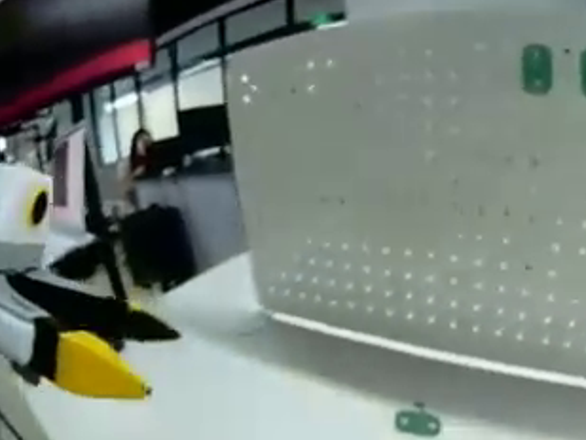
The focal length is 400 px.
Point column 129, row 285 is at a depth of 301 cm.
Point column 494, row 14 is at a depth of 29 cm.
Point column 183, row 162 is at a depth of 307 cm.
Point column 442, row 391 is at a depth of 36 cm.
